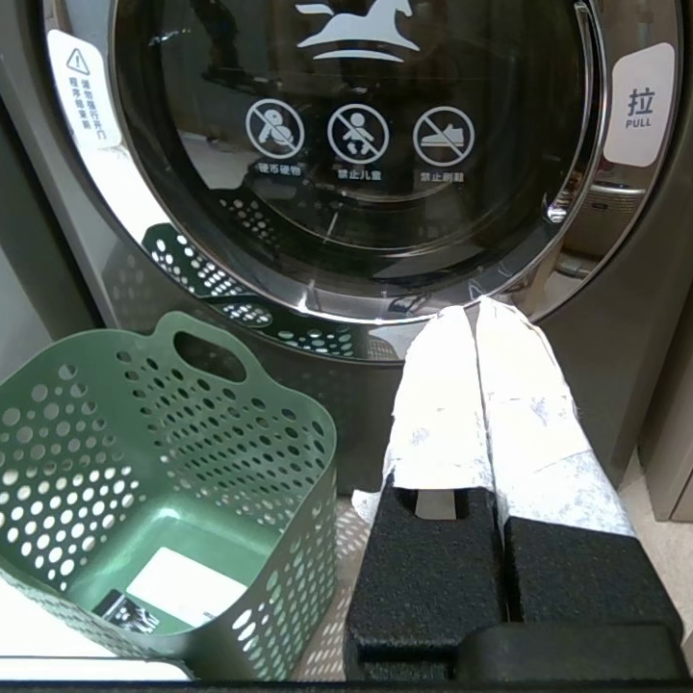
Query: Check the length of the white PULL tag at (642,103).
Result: I make the white PULL tag at (642,103) about 9.5 centimeters.
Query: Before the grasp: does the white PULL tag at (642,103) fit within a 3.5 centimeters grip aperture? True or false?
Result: False
